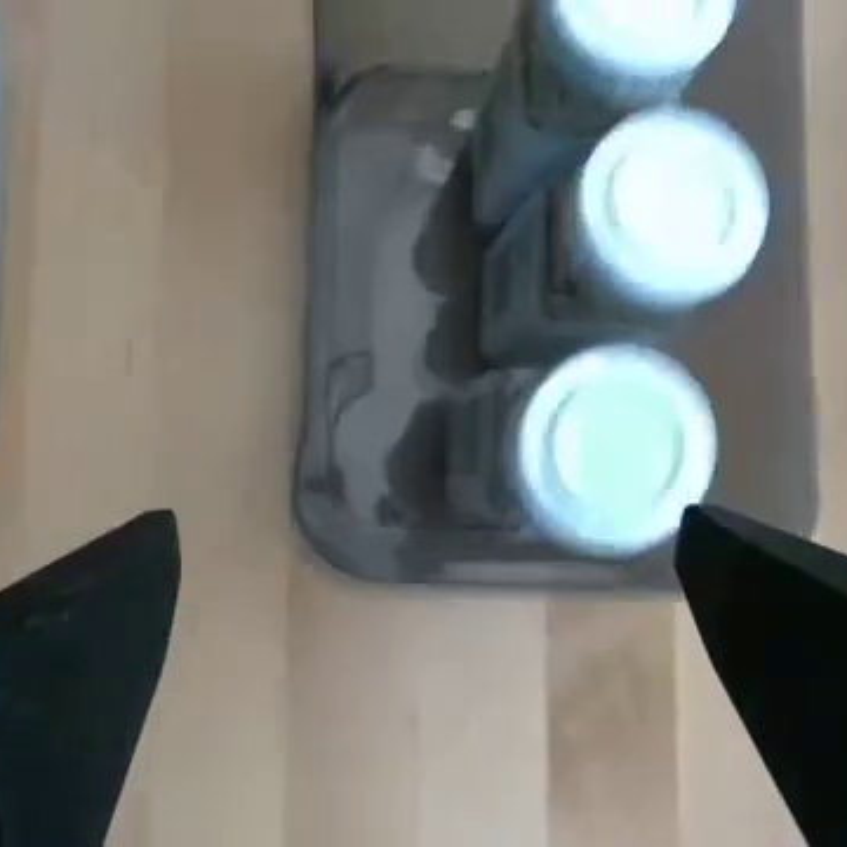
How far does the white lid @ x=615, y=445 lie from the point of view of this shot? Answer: Estimated at 17.1 centimeters.
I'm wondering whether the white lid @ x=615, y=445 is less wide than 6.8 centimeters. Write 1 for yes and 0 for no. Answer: 1
